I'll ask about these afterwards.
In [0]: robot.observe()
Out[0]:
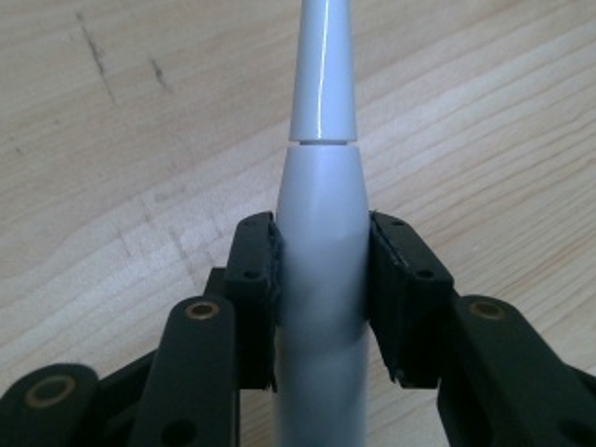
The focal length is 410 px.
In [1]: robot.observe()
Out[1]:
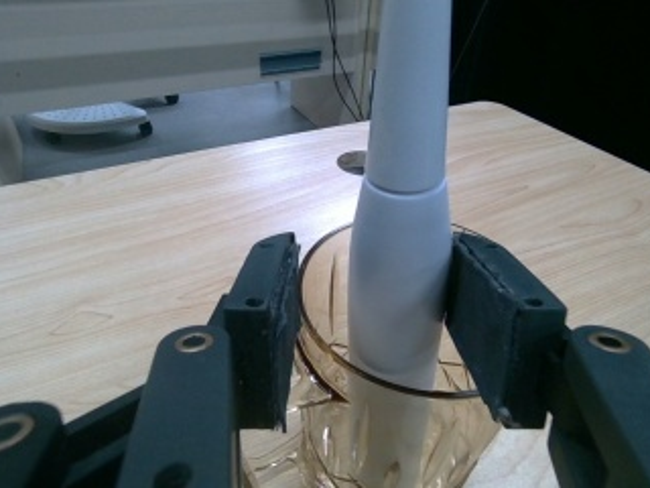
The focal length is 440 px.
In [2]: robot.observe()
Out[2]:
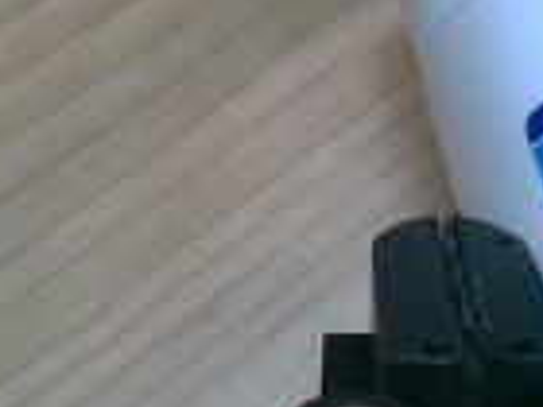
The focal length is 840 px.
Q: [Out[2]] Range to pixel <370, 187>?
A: Maybe 13.3 cm.
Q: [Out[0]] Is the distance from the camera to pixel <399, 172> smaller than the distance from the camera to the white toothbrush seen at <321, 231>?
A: no
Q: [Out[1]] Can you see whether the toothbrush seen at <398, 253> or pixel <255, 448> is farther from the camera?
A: Pixel <255, 448>, by depth.
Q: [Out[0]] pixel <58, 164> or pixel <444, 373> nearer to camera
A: pixel <444, 373>
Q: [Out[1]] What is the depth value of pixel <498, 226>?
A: I'd say 34.1 cm.
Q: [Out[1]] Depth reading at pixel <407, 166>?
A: The camera is 8.5 cm from pixel <407, 166>.
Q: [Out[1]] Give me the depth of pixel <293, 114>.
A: Roughly 190.9 cm.
